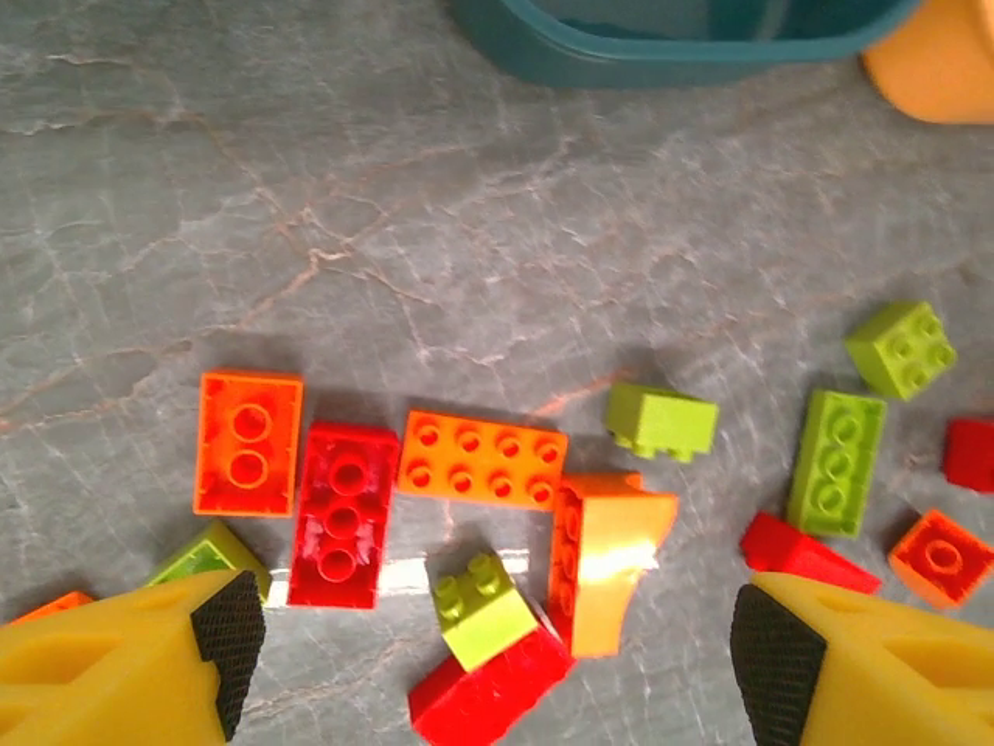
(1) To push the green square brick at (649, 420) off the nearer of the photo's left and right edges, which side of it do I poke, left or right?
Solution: left
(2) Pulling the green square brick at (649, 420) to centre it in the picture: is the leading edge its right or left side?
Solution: left
